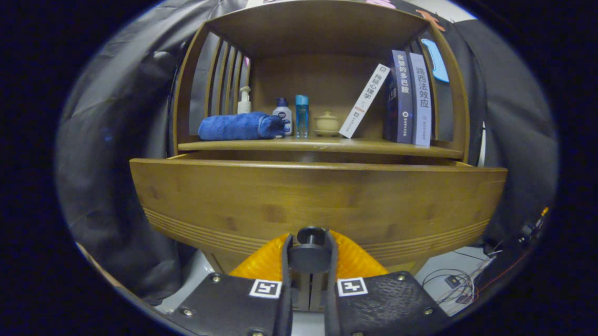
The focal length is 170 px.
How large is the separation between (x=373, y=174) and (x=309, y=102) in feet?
1.627

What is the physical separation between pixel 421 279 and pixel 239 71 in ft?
4.350

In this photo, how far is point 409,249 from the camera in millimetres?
137

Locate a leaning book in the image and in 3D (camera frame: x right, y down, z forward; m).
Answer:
(365, 101), at (0.155, -0.184, 0.359)

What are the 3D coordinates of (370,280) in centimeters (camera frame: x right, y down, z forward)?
(3.4, 6.4, 6.2)

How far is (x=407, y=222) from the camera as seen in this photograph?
0.135 metres

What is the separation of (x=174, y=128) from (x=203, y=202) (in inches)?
8.63

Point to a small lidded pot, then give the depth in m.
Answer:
(326, 124), 0.452 m

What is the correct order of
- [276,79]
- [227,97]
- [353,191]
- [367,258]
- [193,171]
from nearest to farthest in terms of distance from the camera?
[367,258]
[353,191]
[193,171]
[227,97]
[276,79]

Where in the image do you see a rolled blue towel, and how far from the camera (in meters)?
[241, 125], 0.309 meters

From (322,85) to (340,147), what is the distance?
0.419m

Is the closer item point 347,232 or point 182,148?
point 347,232

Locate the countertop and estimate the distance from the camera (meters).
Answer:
(317,145), 0.238 meters

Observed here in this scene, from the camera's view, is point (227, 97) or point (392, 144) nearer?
point (392, 144)

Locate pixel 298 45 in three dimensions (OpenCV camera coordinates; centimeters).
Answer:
(-1.2, -47.4, 43.9)

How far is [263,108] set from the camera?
57.9 centimetres

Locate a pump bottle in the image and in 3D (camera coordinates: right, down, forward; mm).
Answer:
[244, 101], at (-175, -242, 488)

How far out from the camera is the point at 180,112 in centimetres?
26.6

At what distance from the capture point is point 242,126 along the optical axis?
309 mm

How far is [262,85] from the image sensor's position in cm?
55.8

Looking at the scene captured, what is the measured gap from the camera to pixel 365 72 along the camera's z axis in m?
0.488

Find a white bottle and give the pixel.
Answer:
(282, 114)

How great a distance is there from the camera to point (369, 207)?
5.40 inches
